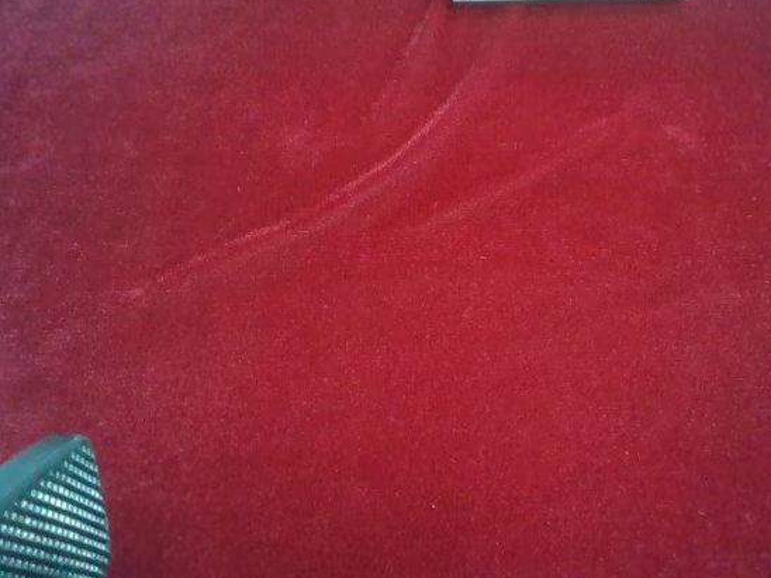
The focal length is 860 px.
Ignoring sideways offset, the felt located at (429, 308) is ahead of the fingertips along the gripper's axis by 282 mm.
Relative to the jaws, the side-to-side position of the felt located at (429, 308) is 1 mm to the left.
